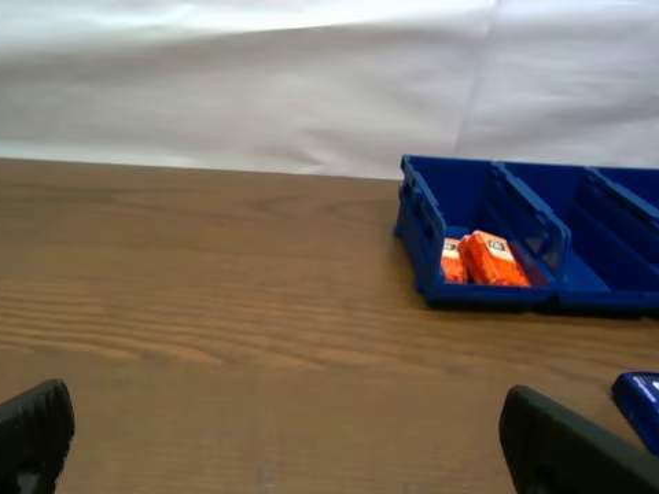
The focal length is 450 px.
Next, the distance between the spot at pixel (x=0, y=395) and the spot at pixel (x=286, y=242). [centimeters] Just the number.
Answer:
27.6
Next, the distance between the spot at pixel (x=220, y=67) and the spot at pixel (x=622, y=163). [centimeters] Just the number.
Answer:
53.3
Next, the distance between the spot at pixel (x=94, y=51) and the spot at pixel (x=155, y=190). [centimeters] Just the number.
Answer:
18.2
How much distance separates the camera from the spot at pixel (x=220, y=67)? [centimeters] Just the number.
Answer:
52.5
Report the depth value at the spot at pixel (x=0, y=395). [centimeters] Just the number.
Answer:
26.3
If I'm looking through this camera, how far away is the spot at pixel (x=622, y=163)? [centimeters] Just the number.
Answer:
62.6
